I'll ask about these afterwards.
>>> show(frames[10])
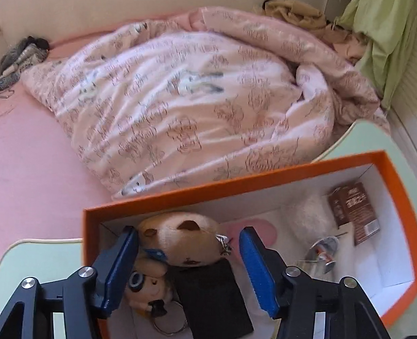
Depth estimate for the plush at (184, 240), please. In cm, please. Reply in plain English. Maybe 10.2 cm.
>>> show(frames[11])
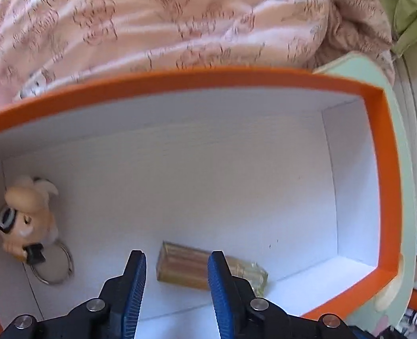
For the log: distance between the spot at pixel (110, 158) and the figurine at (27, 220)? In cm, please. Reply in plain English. Around 5.9 cm.
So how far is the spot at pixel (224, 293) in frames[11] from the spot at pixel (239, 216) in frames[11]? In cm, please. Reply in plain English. It's about 7.6 cm.
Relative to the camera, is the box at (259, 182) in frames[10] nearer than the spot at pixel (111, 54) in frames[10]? Yes
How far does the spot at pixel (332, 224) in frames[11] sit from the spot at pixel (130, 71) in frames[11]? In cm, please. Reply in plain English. 21.0 cm or so.
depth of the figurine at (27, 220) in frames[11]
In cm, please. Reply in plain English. About 9.1 cm.
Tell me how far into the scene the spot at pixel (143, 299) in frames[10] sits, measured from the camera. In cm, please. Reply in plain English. It's about 10.8 cm away.
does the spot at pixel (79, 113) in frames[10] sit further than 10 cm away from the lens Yes
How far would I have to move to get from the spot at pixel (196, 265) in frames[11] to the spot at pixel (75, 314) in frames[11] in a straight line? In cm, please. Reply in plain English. It's about 8.6 cm.
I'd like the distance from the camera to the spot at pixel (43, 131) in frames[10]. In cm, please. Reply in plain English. 49.8 cm.
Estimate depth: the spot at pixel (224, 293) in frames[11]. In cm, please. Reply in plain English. That's 8.3 cm.
